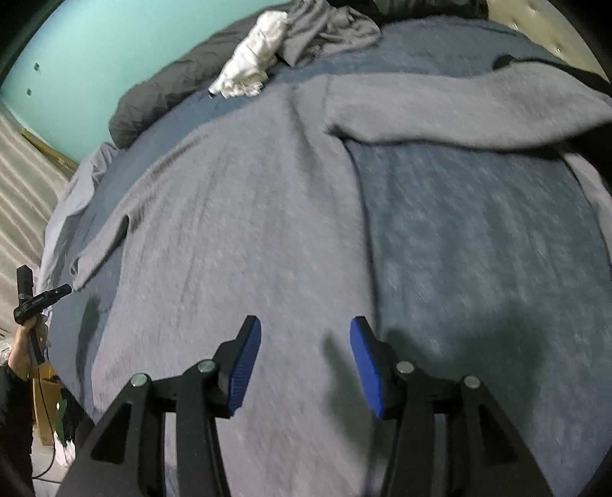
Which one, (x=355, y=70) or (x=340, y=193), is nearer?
(x=340, y=193)

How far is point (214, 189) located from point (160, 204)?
136 millimetres

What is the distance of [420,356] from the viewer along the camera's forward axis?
13.4cm

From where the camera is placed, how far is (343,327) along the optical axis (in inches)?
6.56

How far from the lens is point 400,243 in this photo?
6.91 inches

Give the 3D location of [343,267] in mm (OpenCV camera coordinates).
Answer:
(31, 7, 185)

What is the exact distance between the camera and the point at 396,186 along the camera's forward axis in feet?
0.654

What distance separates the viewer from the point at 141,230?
356 mm

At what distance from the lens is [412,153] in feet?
0.676

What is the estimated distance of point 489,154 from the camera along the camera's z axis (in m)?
0.166

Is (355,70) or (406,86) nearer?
(406,86)

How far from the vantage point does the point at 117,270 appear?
1.210ft

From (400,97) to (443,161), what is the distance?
0.123 m

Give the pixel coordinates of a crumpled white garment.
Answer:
(253, 54)

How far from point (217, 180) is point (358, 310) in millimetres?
279

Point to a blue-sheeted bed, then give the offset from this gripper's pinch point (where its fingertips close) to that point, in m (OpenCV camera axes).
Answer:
(478, 249), offset (0.132, -0.045, 0.014)

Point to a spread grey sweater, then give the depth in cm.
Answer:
[237, 229], 25.6 cm

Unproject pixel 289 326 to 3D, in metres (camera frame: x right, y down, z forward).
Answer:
(-0.012, 0.054, 0.185)

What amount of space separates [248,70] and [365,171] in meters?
0.443

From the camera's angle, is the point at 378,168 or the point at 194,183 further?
the point at 194,183

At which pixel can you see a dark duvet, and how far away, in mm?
(161, 99), 656 mm
